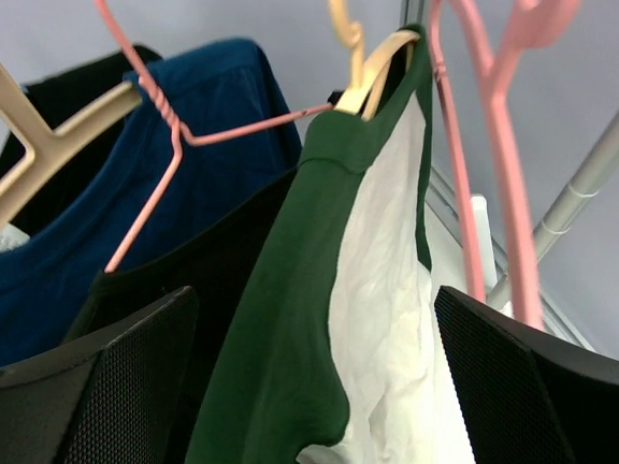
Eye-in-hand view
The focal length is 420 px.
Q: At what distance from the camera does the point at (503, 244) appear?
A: 25.0 in from the camera.
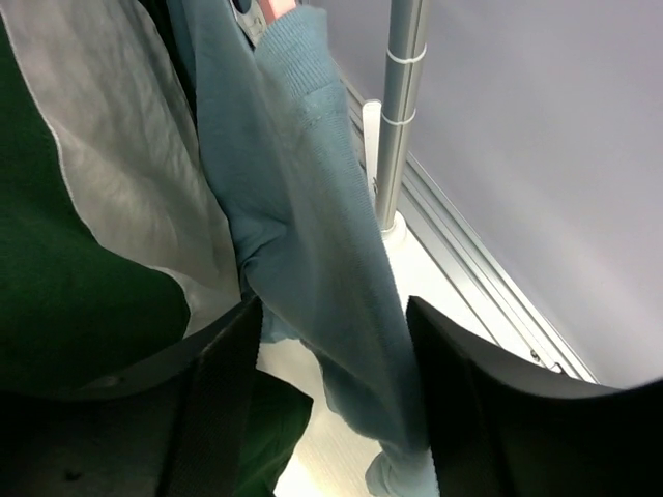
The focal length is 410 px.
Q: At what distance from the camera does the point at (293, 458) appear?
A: 17.3 in from the camera.
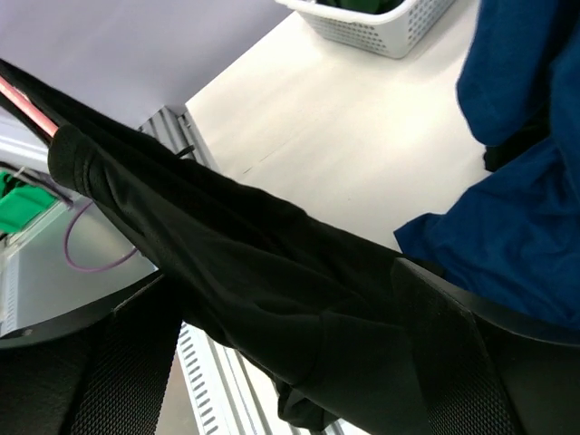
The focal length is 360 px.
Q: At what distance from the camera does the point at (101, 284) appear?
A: 24.4 in from the camera.
